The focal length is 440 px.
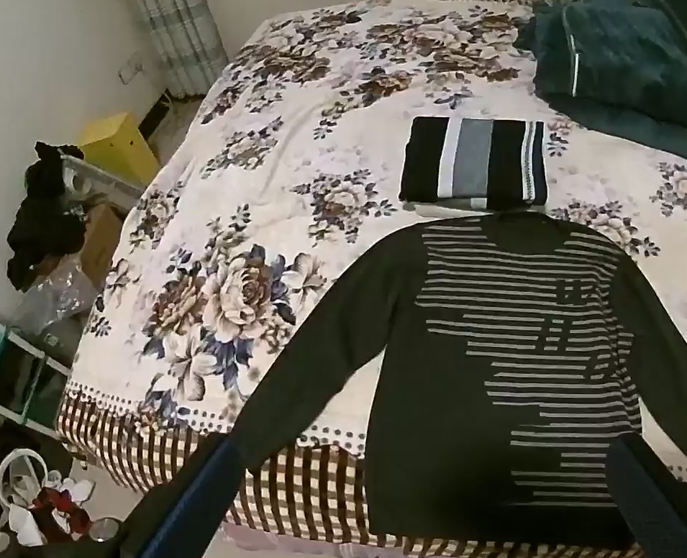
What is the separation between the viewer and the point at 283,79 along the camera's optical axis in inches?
50.62

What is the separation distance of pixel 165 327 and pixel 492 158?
76.4 centimetres

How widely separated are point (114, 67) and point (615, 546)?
8.491ft

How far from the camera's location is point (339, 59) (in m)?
1.28

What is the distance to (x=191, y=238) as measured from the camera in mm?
1011

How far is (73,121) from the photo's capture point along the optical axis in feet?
5.57

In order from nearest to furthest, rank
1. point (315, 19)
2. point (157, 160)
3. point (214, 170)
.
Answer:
point (214, 170) → point (315, 19) → point (157, 160)

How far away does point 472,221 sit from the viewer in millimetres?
868

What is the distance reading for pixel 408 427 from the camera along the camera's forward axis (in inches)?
26.66

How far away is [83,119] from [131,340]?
4.799 ft

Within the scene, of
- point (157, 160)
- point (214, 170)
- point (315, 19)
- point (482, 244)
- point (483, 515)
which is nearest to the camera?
point (483, 515)

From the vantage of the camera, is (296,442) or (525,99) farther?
(525,99)

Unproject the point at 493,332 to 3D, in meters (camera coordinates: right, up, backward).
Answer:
(0.259, -0.093, -0.735)

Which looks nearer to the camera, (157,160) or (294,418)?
(294,418)

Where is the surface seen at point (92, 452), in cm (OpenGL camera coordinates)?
(-58.2, -36.8, -82.2)

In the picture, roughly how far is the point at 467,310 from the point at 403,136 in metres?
0.50

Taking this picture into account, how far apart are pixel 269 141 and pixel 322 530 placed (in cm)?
92.7

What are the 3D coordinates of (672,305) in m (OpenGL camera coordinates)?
(0.640, -0.044, -0.690)

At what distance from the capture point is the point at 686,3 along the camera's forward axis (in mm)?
811

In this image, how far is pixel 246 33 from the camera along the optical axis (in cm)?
199.4

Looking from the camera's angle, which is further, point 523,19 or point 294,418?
point 523,19

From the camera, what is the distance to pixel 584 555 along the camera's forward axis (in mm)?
542

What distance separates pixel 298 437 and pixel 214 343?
26.4 cm
